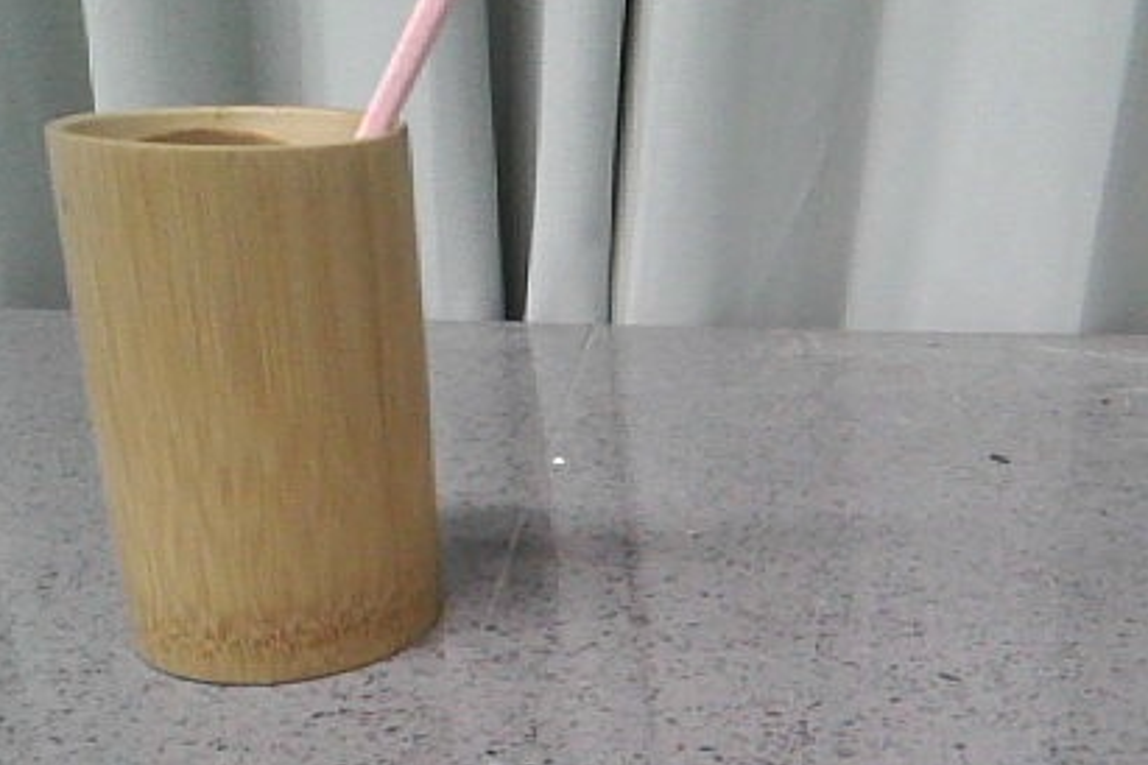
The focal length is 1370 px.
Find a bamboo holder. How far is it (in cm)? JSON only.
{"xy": [241, 258], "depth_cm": 29.6}
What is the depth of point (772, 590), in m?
0.40
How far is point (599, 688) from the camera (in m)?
0.34
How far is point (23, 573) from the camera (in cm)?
39.4
